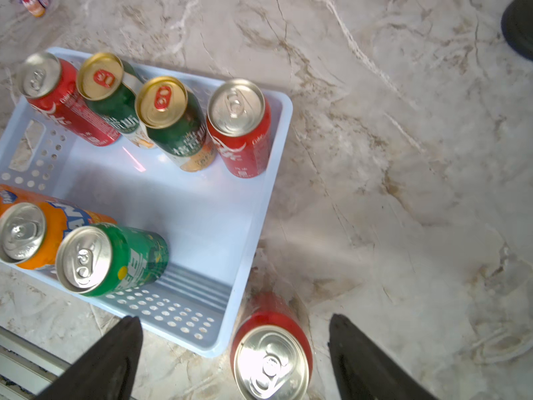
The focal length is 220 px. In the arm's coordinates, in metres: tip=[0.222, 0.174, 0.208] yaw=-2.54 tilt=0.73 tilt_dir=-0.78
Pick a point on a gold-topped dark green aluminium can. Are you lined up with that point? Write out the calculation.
Gold-topped dark green aluminium can: at (167, 107)
Where the gripper would land if it went straight down: (261, 282)
Error right in the image: about -0.082 m
Error up in the image: about 0.159 m
Image right, in the arm's axes = (cos(yaw), sin(yaw)) = (cos(-2.54), sin(-2.54)) = (-0.824, -0.566)
Image up, in the arm's axes = (-sin(yaw), cos(yaw)) = (0.566, -0.824)
Move = error right * image right + error up * image up = -0.082 * (-0.824, -0.566) + 0.159 * (0.566, -0.824) = (0.158, -0.085) m
New position = tip + move = (0.222, 0.174) + (0.158, -0.085) = (0.380, 0.089) m
Length of the move = sqrt(0.158^2 + (-0.085)^2) = 0.179 m
Lined up (within 0.02 m)? 0.179 >= 0.02, so no
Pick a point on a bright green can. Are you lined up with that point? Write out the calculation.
Bright green can: at (110, 257)
Where the gripper would land if it went straight down: (261, 282)
Error right in the image: about -0.125 m
Error up in the image: about 0.026 m
Image right, in the arm's axes = (cos(yaw), sin(yaw)) = (cos(-2.54), sin(-2.54)) = (-0.824, -0.566)
Image up, in the arm's axes = (-sin(yaw), cos(yaw)) = (0.566, -0.824)
Move = error right * image right + error up * image up = -0.125 * (-0.824, -0.566) + 0.026 * (0.566, -0.824) = (0.118, 0.049) m
New position = tip + move = (0.222, 0.174) + (0.118, 0.049) = (0.340, 0.223) m
Length of the move = sqrt(0.118^2 + 0.049^2) = 0.128 m
Lined up (within 0.02 m)? 0.128 >= 0.02, so no
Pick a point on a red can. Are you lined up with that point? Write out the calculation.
Red can: at (47, 88)
Where the gripper would land if it went straight down: (261, 282)
Error right in the image: about -0.225 m
Error up in the image: about 0.194 m
Image right, in the arm's axes = (cos(yaw), sin(yaw)) = (cos(-2.54), sin(-2.54)) = (-0.824, -0.566)
Image up, in the arm's axes = (-sin(yaw), cos(yaw)) = (0.566, -0.824)
Move = error right * image right + error up * image up = -0.225 * (-0.824, -0.566) + 0.194 * (0.566, -0.824) = (0.295, -0.033) m
New position = tip + move = (0.222, 0.174) + (0.295, -0.033) = (0.517, 0.141) m
Length of the move = sqrt(0.295^2 + (-0.033)^2) = 0.297 m
Lined up (within 0.02 m)? 0.297 >= 0.02, so no
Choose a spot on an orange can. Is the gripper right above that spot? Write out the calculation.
Orange can: at (34, 225)
Where the gripper would land if it went straight down: (261, 282)
Error right in the image: about -0.208 m
Error up in the image: about 0.053 m
Image right, in the arm's axes = (cos(yaw), sin(yaw)) = (cos(-2.54), sin(-2.54)) = (-0.824, -0.566)
Image up, in the arm's axes = (-sin(yaw), cos(yaw)) = (0.566, -0.824)
Move = error right * image right + error up * image up = -0.208 * (-0.824, -0.566) + 0.053 * (0.566, -0.824) = (0.201, 0.074) m
New position = tip + move = (0.222, 0.174) + (0.201, 0.074) = (0.423, 0.248) m
Length of the move = sqrt(0.201^2 + 0.074^2) = 0.214 m
Lined up (within 0.02 m)? 0.214 >= 0.02, so no
